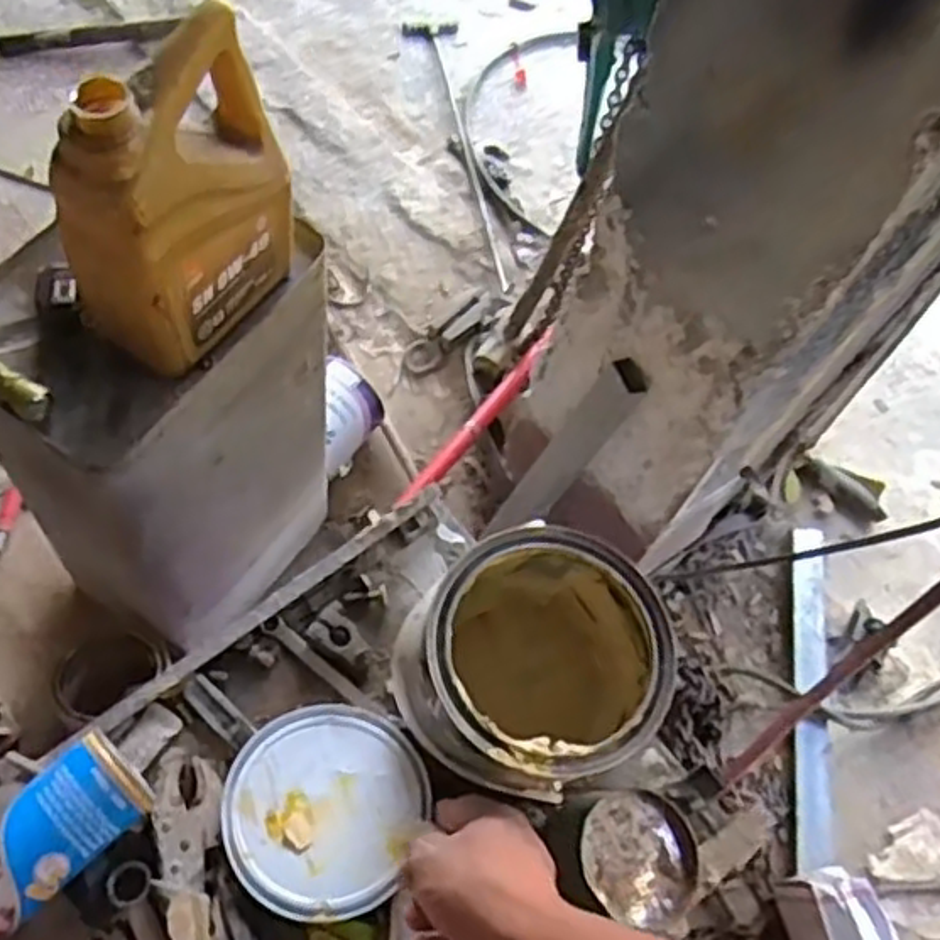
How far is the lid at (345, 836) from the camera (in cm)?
65.4
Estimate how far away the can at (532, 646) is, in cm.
64.6
